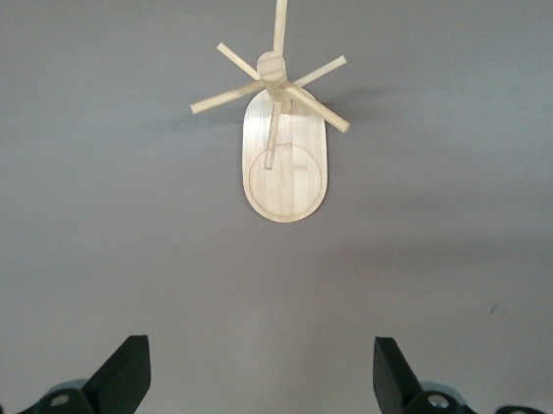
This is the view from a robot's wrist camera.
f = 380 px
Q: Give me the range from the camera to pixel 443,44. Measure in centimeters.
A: 59.1 cm
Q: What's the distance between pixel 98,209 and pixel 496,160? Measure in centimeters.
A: 66.8 cm
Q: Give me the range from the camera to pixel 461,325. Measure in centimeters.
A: 65.1 cm
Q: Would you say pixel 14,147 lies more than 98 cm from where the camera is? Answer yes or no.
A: no
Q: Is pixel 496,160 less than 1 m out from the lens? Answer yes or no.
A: yes
